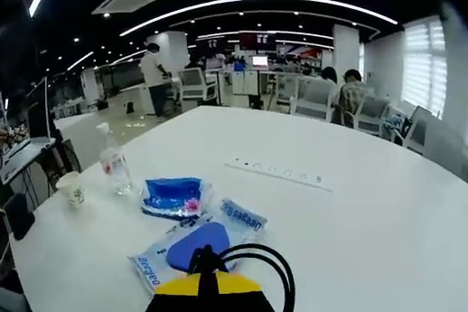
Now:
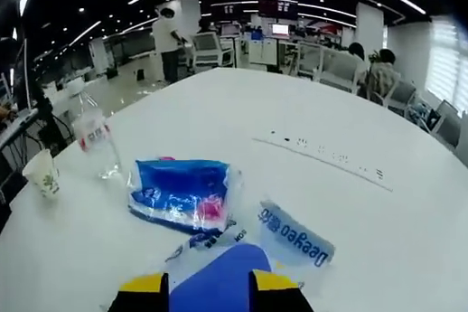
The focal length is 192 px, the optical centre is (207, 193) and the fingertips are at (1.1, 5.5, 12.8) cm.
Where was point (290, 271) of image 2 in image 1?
[238, 234]
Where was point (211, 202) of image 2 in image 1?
[193, 201]
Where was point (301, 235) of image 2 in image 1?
[244, 214]
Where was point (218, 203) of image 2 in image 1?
[196, 201]
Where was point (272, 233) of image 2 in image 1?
[228, 216]
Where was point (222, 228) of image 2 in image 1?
[199, 214]
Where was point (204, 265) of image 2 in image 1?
[187, 234]
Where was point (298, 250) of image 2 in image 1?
[244, 224]
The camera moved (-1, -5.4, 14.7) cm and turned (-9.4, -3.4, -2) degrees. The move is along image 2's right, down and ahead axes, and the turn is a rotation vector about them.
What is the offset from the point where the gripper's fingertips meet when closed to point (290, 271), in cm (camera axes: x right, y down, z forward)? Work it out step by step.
In image 1: (238, 234)
Lens distortion: too large to triangulate
Estimated depth ≈ 15.7 cm
Right of the camera ≈ 7.8 cm
Down from the camera ≈ 7.3 cm
Offset = (right, down, depth) − fingertips = (7.8, 7.3, 15.7) − (1.1, 5.5, 12.8) = (6.7, 1.8, 2.9) cm
If I closed now, would that point be between the fingertips? no
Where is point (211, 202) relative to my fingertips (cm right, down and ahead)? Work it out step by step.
In image 1: (193, 201)
Lens distortion: small
With the camera's turn undone = (193, 201) rotated by (9.4, 3.4, 2) degrees = (205, 169)
Shift in y = 169 − 202 = -33 px
Pixels from centre = 169 − 193 = -24 px
Depth = (focal length × move down − pixels from centre × move ahead) ÷ shift = (192 × (-5.4) − (-24) × 14.7) ÷ (-33) = (-1036.8 − (-352.8)) ÷ (-33) = -684 ÷ (-33) = 20.7 cm
Right of the camera = (x − centre x) × depth ÷ focal length = (211 − 207) × 20.7 ÷ 192 = 0.4 cm
Down from the camera = (y − centre y) × depth ÷ focal length = (202 − 193) × 20.7 ÷ 192 = 1.0 cm
Offset = (right, down, depth) − fingertips = (0.4, 1.0, 20.7) − (1.1, 5.5, 12.8) = (-0.7, -4.5, 7.9) cm
If I closed now, would that point be between the fingertips? no
